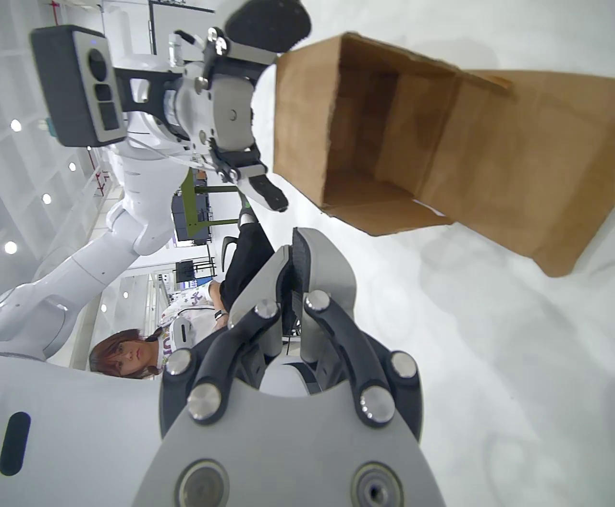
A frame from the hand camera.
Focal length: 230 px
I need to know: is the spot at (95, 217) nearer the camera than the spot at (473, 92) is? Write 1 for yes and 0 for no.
0
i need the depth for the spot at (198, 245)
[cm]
About 564.5 cm.
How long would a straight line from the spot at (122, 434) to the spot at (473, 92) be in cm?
About 52.2 cm.
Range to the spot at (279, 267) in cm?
About 10.4 cm.
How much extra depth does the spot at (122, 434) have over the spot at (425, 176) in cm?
About 13.2 cm.
